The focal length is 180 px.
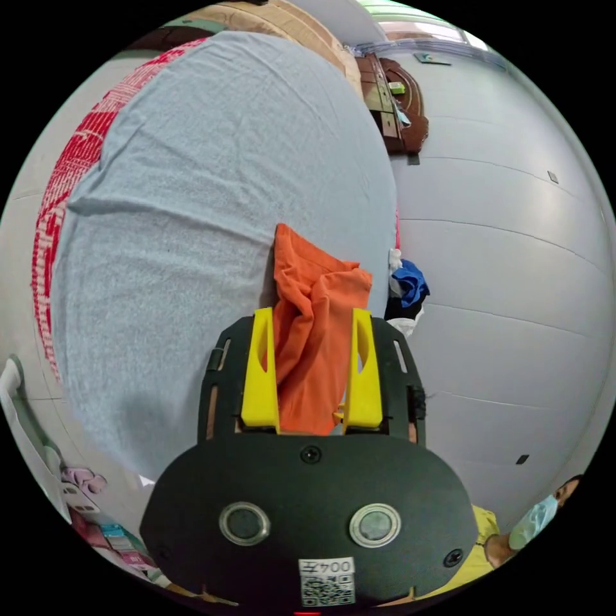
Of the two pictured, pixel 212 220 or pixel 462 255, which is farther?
pixel 462 255

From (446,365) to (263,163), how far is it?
1.565m

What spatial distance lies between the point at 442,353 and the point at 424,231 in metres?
0.963

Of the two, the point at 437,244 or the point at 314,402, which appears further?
the point at 437,244

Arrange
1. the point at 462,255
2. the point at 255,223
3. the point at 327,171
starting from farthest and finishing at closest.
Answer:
the point at 462,255 → the point at 327,171 → the point at 255,223

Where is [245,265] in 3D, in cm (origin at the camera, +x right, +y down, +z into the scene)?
(-7.8, -5.5, 19.7)

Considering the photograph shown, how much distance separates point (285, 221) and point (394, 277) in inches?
33.12

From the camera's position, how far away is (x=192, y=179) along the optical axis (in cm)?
12.0

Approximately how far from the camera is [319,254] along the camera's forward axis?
1.000ft

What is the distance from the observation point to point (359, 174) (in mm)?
439

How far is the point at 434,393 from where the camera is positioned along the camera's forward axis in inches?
46.32

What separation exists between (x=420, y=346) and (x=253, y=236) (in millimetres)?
1432

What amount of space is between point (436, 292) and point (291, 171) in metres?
1.346

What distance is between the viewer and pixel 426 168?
1073 mm

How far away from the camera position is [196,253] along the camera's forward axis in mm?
146

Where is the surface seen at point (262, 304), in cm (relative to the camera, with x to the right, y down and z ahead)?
(-6.6, -1.2, 22.8)

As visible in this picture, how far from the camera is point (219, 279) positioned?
173 millimetres

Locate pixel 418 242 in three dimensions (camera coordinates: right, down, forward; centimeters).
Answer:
(83.0, -55.6, 122.0)

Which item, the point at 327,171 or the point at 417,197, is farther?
the point at 417,197

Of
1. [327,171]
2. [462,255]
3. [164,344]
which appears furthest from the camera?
[462,255]

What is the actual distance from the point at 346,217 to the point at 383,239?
42.9cm

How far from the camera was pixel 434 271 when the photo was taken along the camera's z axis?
116.6cm

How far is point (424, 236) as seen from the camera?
1186mm
